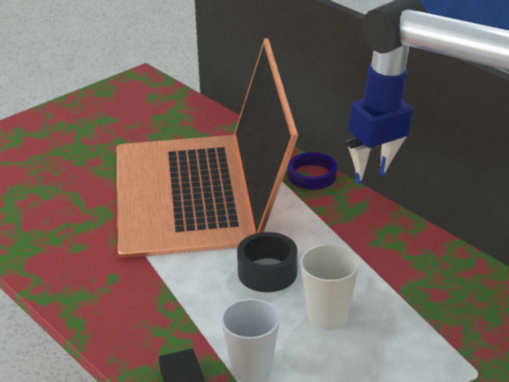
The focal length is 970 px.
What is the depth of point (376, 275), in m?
1.591
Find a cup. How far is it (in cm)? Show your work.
Pixel: (252, 350)
Edges: (225, 340), (275, 340)
Apparent span = 275 - 225 = 50 px
Physical span ~ 7.0 cm
Depth = focal length * physical span / apparent span = 970 * 7.0 / 50 = 135.8 cm
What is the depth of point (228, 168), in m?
1.843
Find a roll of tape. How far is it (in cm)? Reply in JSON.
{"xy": [313, 161], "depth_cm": 186.8}
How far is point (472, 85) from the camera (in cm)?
172.9
